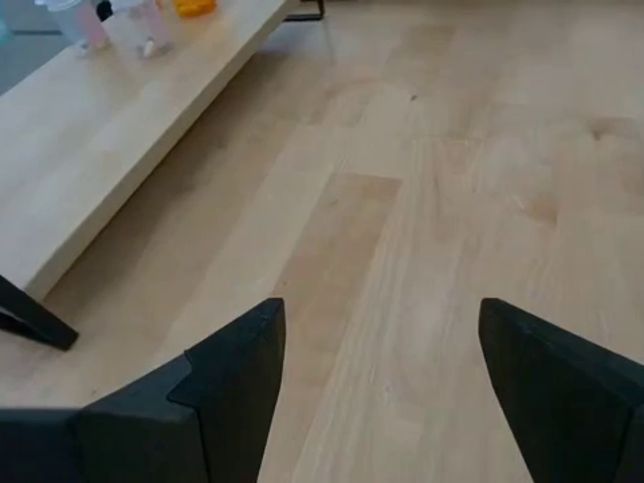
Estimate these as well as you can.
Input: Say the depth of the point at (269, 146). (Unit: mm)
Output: 331 millimetres
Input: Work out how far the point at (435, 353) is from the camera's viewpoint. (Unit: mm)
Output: 198 millimetres
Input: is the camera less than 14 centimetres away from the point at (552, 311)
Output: no
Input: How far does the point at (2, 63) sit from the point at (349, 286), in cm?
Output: 369.3 centimetres
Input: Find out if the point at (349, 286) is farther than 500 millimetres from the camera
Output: no
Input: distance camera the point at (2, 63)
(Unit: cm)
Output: 298.1 centimetres
